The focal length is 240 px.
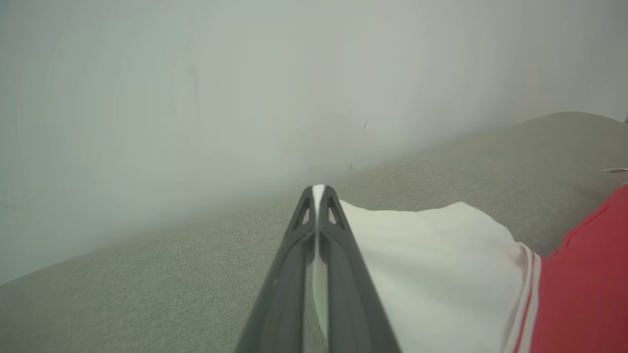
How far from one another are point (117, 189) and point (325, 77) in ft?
1.22

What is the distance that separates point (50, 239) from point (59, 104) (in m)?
0.23

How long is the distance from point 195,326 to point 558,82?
0.90m

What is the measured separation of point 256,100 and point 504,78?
53.7 cm

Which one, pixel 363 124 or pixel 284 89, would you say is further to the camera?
pixel 363 124

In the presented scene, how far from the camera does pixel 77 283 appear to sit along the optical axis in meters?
0.23

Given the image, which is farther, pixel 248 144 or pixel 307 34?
pixel 248 144

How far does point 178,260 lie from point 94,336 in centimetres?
8.7

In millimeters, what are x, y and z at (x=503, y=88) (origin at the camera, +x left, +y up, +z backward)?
(-430, 224, -520)

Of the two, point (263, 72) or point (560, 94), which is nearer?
point (263, 72)

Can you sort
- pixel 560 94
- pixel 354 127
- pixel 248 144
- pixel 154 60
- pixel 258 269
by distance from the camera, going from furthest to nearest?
1. pixel 560 94
2. pixel 354 127
3. pixel 248 144
4. pixel 154 60
5. pixel 258 269

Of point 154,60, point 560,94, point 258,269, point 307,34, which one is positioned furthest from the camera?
point 560,94

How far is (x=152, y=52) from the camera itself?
0.948 feet

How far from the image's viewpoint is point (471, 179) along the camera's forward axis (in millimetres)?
330

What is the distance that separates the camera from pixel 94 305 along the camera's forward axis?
0.687 feet

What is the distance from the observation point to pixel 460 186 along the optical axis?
0.32 meters

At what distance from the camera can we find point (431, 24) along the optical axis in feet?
1.27

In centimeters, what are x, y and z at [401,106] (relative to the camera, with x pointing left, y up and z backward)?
(-16.9, 15.7, -45.5)

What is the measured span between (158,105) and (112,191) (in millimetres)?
161

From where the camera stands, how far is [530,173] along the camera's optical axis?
333mm

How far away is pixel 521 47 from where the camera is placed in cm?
47.4

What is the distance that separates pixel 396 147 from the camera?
1.663 ft

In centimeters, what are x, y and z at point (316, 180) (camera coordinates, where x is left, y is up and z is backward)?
(-0.5, 1.3, -47.9)
